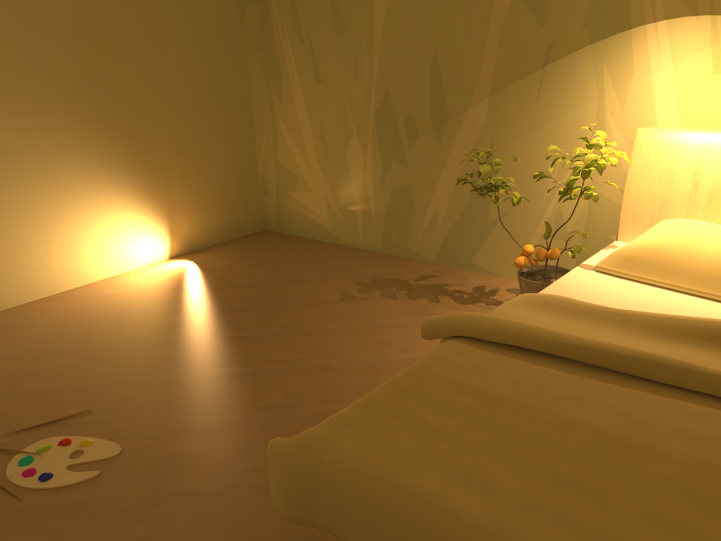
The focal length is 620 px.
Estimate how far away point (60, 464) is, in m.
2.161
